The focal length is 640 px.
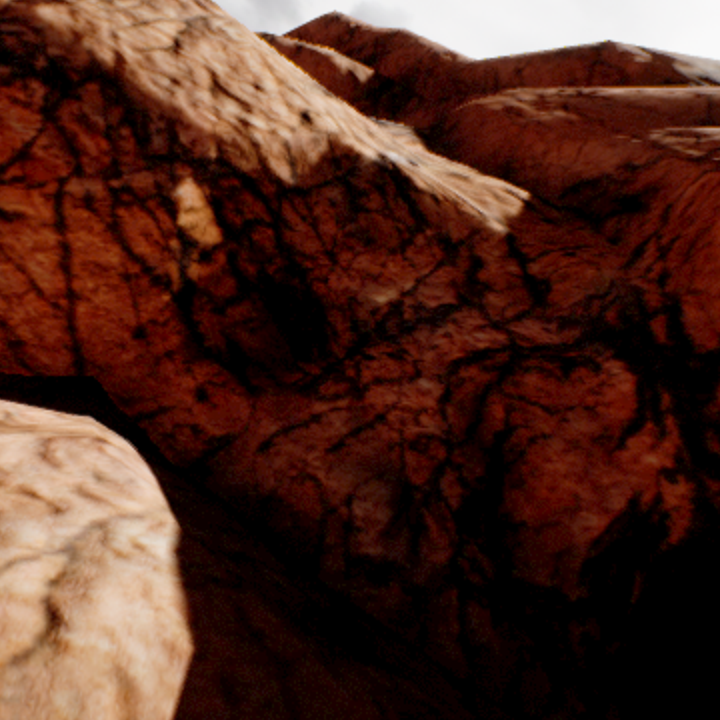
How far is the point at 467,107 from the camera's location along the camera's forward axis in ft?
55.1

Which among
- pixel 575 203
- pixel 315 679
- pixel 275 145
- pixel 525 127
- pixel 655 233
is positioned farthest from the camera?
pixel 525 127

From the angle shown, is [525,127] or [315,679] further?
[525,127]

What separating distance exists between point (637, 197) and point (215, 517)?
844 cm

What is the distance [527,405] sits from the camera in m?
8.72

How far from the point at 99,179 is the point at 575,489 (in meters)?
7.29

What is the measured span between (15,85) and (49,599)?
6915mm

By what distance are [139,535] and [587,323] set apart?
6593mm

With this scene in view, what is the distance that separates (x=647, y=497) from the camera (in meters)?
8.08

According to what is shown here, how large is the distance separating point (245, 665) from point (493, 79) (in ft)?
64.3

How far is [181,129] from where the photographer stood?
8.47 metres

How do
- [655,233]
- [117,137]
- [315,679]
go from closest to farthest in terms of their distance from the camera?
1. [315,679]
2. [117,137]
3. [655,233]

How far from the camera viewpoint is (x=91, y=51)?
843cm

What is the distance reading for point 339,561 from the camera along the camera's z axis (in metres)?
7.70

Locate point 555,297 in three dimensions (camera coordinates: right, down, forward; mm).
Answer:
(2840, -947, 9481)

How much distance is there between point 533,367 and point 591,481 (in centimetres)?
167

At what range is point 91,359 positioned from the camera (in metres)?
8.32

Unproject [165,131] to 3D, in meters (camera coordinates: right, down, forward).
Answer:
(-2.65, -3.12, 8.43)

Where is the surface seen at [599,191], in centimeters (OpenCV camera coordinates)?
(421, -302, 1140)

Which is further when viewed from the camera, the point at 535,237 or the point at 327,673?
the point at 535,237

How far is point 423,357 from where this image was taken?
887 centimetres

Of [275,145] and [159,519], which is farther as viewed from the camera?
[275,145]

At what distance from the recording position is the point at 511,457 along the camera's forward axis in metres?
8.57
